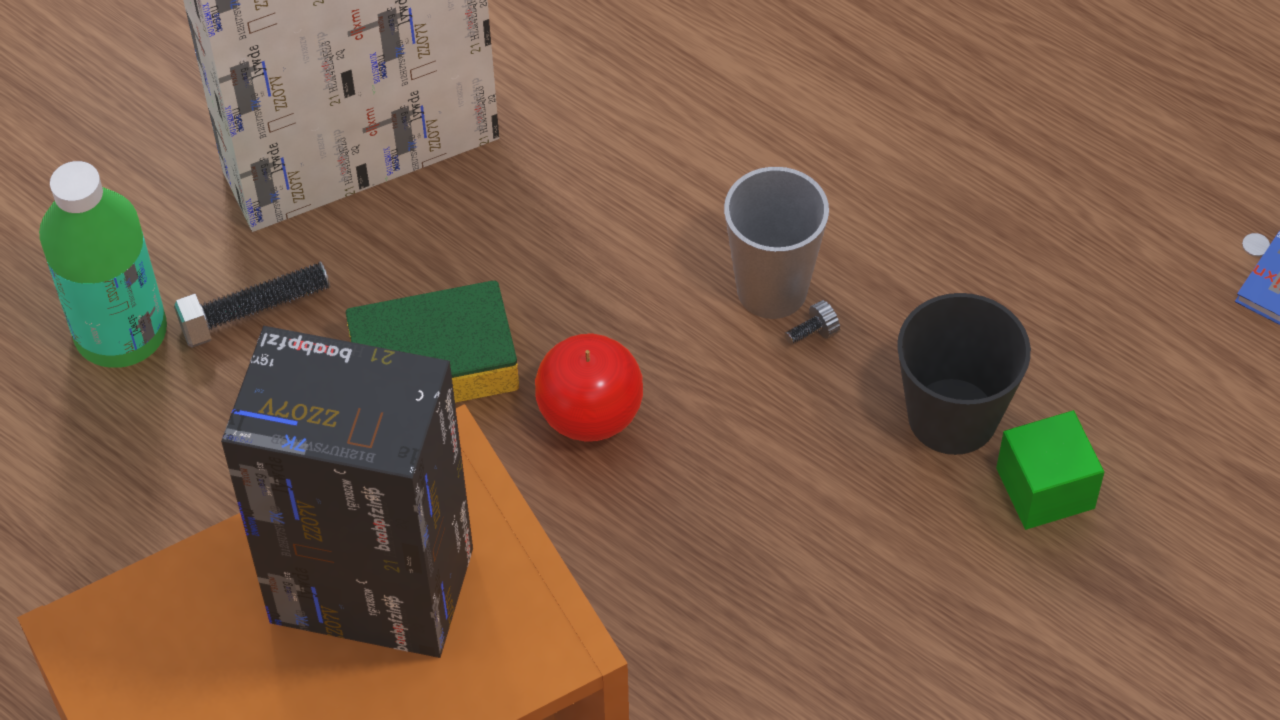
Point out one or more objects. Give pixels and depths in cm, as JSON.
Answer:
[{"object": "cube", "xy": [1049, 469], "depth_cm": 169.1}, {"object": "bolt", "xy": [246, 302], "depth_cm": 179.6}]

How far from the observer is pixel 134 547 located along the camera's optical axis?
5.649 feet

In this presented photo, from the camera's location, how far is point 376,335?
176.3 cm

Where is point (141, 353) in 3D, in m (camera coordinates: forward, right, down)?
(1.792, -0.327, -0.004)

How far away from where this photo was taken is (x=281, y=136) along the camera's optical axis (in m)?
1.787

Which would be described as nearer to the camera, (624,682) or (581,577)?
(624,682)

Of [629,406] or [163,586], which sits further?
[629,406]

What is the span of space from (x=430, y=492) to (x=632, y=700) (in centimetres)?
47.3

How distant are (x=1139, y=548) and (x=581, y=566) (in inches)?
13.79

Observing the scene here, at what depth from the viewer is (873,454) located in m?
1.754

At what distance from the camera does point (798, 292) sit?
1.789 metres

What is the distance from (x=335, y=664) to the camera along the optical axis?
131.9cm

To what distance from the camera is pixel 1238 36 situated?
1.939 m

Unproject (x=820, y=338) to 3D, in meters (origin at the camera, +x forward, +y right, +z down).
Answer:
(1.802, 0.119, -0.014)

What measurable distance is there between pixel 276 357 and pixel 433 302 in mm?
569

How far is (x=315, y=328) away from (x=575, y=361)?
0.650 ft

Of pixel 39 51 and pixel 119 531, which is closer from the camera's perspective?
pixel 119 531

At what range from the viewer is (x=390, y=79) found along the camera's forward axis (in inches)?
70.49
